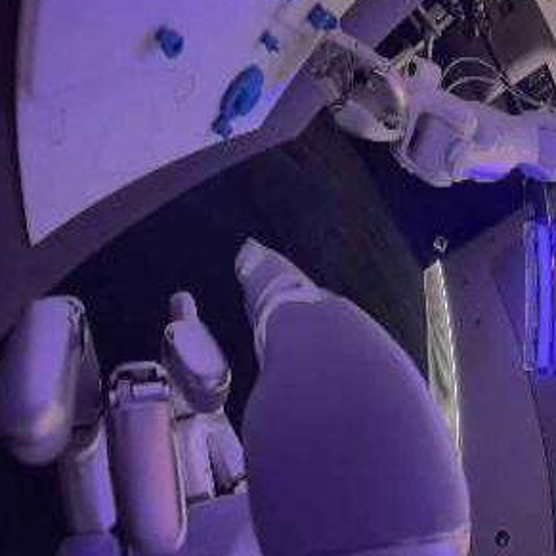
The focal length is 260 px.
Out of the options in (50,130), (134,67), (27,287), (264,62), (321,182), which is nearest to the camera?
(50,130)

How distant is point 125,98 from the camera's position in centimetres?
15.2

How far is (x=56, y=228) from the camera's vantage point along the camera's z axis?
0.580 ft

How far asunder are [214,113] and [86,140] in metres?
0.17

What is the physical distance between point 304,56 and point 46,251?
384 millimetres

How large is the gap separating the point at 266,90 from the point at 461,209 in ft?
9.97

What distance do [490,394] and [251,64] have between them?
212.1cm

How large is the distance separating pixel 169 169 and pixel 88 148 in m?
0.16

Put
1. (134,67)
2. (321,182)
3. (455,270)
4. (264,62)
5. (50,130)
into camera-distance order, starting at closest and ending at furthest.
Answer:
(50,130), (134,67), (264,62), (321,182), (455,270)

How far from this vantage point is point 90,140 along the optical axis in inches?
5.83

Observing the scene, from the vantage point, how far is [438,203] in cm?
258.2

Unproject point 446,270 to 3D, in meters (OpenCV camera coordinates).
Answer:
(1.888, -0.141, 2.606)

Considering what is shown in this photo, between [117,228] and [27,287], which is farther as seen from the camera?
[117,228]

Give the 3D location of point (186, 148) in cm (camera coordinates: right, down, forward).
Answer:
(-10.5, -12.7, 28.8)

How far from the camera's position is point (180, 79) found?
188 mm

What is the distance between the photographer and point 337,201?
1730 millimetres

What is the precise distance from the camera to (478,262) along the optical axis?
90.93 inches

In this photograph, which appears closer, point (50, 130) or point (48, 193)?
point (50, 130)

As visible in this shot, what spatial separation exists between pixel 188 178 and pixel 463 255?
3103 millimetres

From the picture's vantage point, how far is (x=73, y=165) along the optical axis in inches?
5.78

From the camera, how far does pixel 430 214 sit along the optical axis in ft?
8.64

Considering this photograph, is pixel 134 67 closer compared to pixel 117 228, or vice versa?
pixel 134 67

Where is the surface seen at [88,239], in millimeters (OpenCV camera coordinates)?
(-205, -43, 240)
